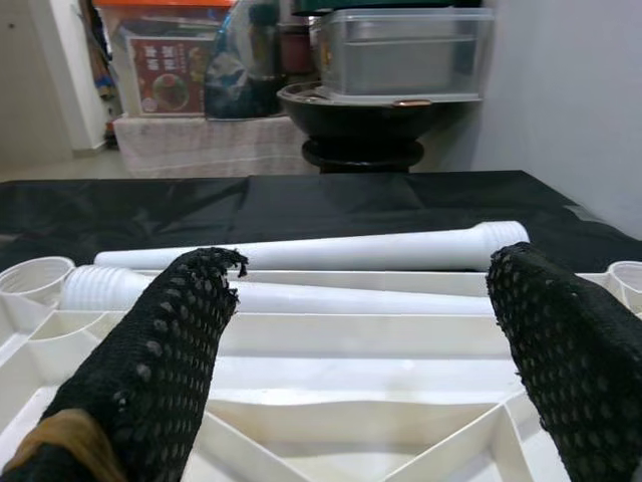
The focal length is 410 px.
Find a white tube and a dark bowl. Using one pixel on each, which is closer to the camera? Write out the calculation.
White tube: pixel (464, 248), depth ≈ 35.1 cm
Dark bowl: pixel (326, 119), depth ≈ 77.9 cm
Comparison: 35.1 < 77.9
Closer: white tube
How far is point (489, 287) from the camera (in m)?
0.10
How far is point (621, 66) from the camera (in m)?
0.46
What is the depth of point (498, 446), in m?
0.20
